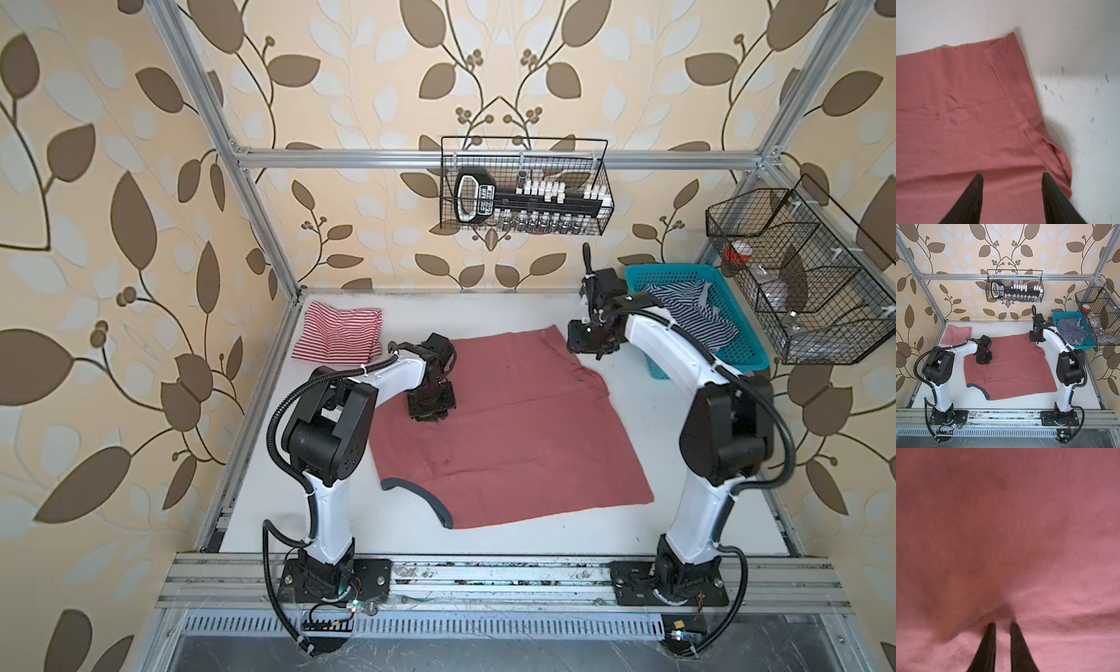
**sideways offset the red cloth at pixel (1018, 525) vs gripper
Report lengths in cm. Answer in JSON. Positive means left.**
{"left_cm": -0.9}

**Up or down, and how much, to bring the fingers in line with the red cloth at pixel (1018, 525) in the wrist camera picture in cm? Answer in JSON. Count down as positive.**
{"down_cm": -7.2}

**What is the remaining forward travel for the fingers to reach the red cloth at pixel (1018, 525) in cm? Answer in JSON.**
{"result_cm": 0.8}

